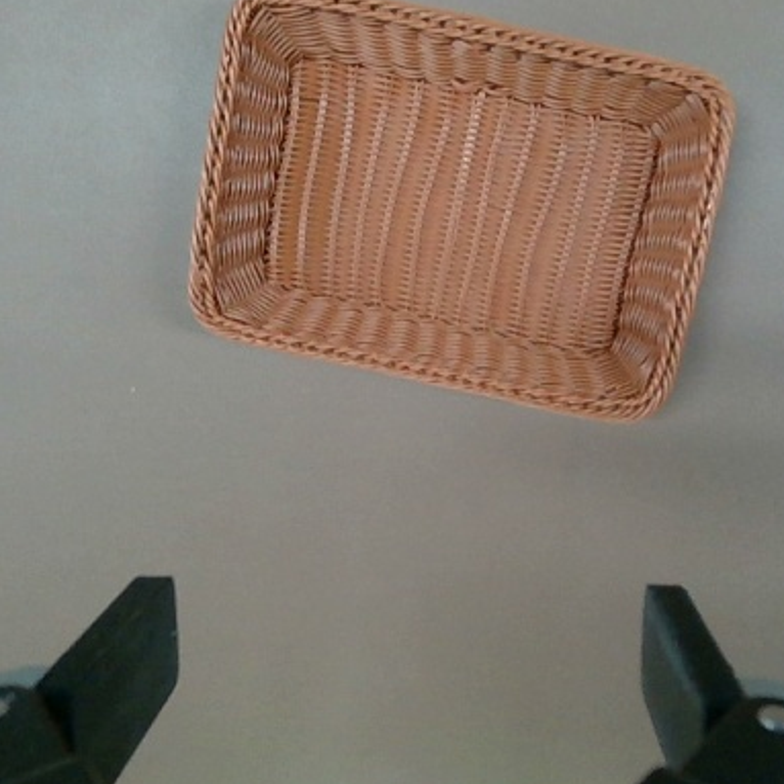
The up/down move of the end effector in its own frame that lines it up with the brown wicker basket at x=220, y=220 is 4.0 in up.
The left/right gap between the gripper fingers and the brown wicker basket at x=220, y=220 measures 6.2 in left.
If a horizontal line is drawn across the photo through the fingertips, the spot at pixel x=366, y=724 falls below it.
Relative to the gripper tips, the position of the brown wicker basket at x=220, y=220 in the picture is higher.
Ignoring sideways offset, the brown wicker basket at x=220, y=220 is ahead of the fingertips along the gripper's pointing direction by 15.6 in.
